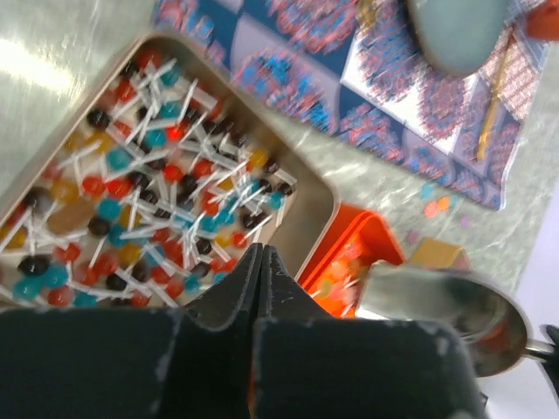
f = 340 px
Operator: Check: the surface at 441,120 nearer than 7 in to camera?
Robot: no
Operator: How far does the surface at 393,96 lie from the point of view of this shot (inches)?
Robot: about 14.8 in
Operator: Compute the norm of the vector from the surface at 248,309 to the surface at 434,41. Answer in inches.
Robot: about 16.1 in
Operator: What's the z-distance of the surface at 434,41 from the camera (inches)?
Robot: about 14.8 in
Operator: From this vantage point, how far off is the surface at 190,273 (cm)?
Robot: about 27.2 cm
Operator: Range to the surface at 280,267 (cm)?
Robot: about 11.4 cm
